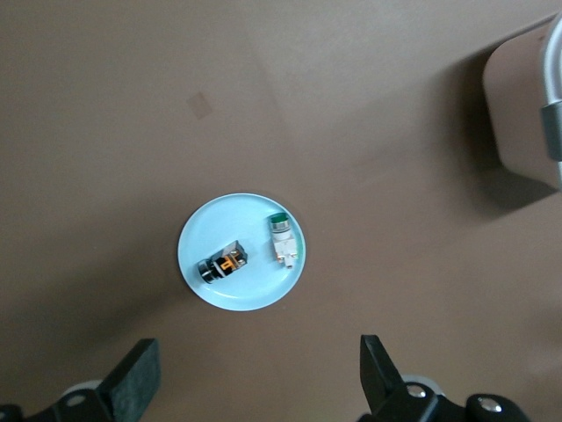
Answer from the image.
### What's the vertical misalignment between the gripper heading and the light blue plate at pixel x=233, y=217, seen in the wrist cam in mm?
28 mm up

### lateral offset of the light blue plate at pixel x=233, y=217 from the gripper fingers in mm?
64 mm left

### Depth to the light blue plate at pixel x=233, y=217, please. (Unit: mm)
498 mm

